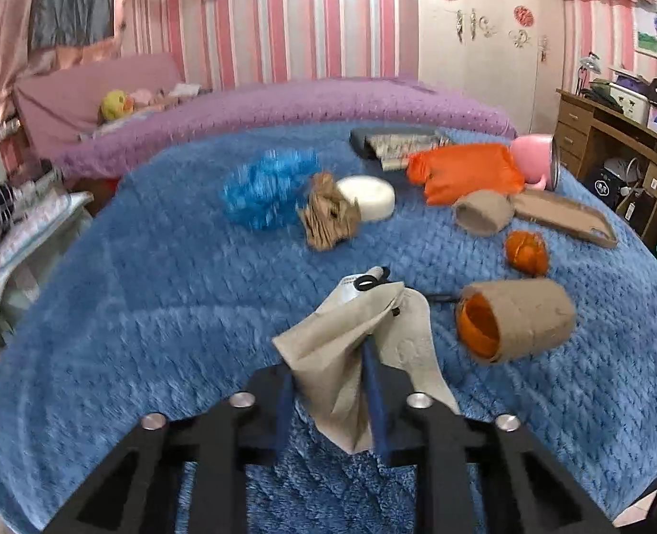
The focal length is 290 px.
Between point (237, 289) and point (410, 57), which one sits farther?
point (410, 57)

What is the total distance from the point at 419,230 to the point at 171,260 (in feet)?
0.665

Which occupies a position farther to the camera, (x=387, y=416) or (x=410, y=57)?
(x=410, y=57)

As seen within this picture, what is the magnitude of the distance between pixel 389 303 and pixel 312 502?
0.092 metres

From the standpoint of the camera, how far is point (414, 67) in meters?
1.949

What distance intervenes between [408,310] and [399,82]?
2138mm

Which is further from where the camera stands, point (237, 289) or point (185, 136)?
point (185, 136)

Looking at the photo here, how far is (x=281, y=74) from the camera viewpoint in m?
2.382

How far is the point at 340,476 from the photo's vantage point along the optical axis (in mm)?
100

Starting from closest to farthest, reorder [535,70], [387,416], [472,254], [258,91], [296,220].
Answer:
1. [387,416]
2. [472,254]
3. [296,220]
4. [258,91]
5. [535,70]

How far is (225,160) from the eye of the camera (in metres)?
0.366

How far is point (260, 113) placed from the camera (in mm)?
915

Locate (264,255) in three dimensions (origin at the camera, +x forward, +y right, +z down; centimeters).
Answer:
(21.4, -4.7, -0.9)

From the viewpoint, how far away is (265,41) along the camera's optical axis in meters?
2.143

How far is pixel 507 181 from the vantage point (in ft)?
0.903

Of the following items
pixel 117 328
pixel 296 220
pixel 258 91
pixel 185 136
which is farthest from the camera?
pixel 258 91

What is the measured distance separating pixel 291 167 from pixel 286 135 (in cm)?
22.2

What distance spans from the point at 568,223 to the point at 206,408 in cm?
36.7

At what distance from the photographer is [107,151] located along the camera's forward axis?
90.6cm

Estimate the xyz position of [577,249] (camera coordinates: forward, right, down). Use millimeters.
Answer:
(213, 245, -19)

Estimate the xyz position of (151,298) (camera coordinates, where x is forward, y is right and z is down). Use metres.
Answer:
(0.175, -0.121, 0.021)

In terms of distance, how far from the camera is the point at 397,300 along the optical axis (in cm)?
12.8

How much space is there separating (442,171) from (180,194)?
11.00 inches
